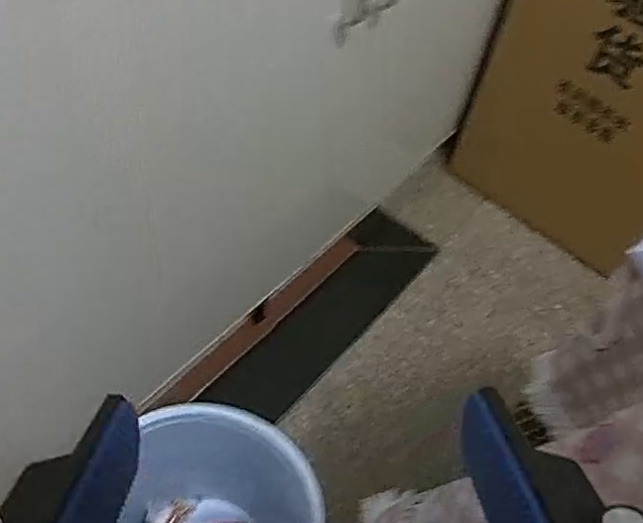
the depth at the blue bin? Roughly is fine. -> The depth is 642mm.
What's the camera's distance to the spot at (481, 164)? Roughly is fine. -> The camera is 1276mm from the spot at (481, 164).
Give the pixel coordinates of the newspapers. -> The camera can't see the newspapers from here.
